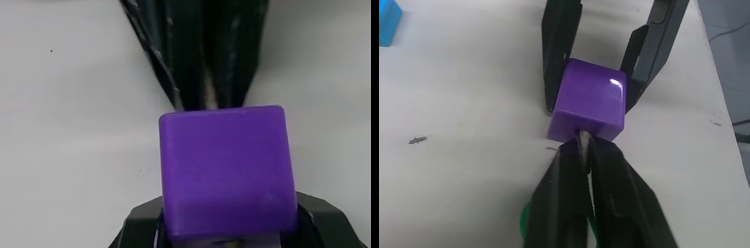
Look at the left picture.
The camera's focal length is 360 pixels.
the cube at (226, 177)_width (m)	0.028
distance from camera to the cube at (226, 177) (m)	0.077
